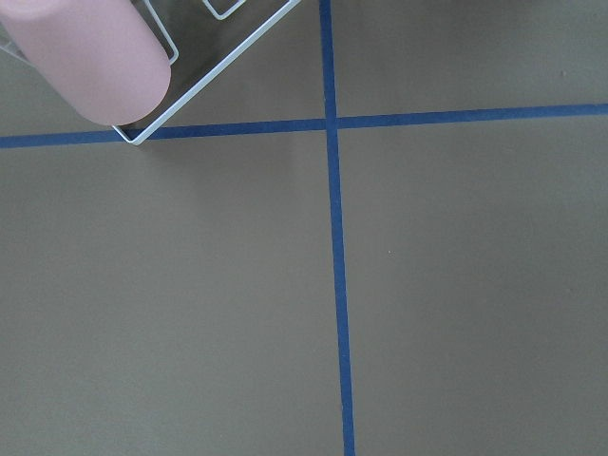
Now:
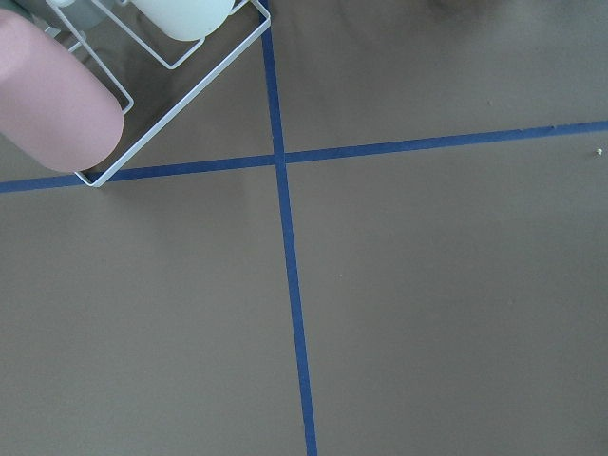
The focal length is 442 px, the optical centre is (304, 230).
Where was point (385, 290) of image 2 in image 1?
[435, 270]
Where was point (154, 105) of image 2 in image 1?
[200, 59]
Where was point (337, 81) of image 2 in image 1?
[398, 41]
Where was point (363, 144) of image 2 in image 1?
[422, 112]
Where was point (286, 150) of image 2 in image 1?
[338, 114]
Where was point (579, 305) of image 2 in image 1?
out of view
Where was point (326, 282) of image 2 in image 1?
[373, 258]
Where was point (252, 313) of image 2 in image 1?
[293, 287]
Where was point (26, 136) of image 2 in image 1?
[70, 81]
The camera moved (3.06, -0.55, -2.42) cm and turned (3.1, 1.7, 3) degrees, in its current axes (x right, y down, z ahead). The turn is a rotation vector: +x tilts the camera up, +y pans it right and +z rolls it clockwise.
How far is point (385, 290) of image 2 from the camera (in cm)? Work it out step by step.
Match in image 1: (435, 270)
Lens distortion: small
With the camera's turn undone = (435, 270) rotated by (-3.1, -1.7, -3) degrees = (424, 287)
Shift in x = 424 − 385 = 39 px
Pixels from centre = 424 − 304 = 120 px
Depth = (focal length × move right − pixels from centre × move ahead) ÷ shift = (442 × 3.06 − 120 × (-2.42)) ÷ 39 = (1352.52 − (-290.4)) ÷ 39 = 1642.92 ÷ 39 = 42.1 cm
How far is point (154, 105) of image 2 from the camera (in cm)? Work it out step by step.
Match in image 1: (200, 59)
Lens distortion: small
With the camera's turn undone = (200, 59) rotated by (-3.1, -1.7, -3) degrees = (180, 91)
Shift in x = 180 − 154 = 26 px
Pixels from centre = 180 − 304 = -124 px
Depth = (focal length × move right − pixels from centre × move ahead) ÷ shift = (442 × 3.06 − (-124) × (-2.42)) ÷ 26 = (1352.52 − 300.08) ÷ 26 = 1052.44 ÷ 26 = 40.5 cm
